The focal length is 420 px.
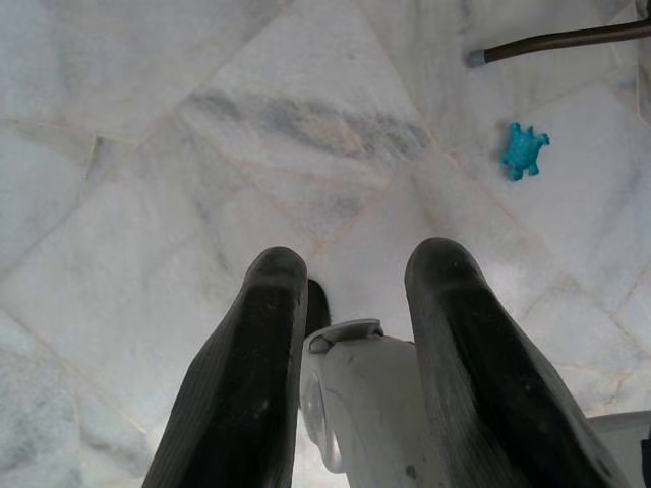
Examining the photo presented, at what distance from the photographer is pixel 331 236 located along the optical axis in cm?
63.6

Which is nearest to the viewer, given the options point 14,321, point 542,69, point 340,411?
point 340,411

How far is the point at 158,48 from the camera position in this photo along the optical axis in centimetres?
63.4

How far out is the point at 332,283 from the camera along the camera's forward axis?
632 mm

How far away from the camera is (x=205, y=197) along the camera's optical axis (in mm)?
626

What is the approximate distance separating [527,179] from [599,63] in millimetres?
245

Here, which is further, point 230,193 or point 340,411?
point 230,193

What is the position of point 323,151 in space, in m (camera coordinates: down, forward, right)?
(-0.149, 0.643, -0.011)

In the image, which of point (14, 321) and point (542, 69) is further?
point (542, 69)

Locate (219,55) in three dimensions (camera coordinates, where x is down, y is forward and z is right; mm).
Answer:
(-302, 641, -177)

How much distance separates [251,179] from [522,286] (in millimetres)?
463

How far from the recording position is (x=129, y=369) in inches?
23.82

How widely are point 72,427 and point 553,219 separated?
2.651 feet

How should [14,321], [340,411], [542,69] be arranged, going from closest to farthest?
[340,411] < [14,321] < [542,69]

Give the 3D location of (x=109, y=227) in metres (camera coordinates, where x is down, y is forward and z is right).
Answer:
(-0.030, 0.612, -0.334)

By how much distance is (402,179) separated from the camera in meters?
0.651

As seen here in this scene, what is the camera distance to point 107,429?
598 millimetres

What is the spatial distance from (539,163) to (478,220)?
0.143 metres

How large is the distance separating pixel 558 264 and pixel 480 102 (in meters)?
0.296

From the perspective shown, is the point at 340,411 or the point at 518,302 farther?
the point at 518,302

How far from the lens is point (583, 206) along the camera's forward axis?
26.64 inches

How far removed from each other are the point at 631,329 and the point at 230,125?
28.80 inches

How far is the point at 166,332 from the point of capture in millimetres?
611
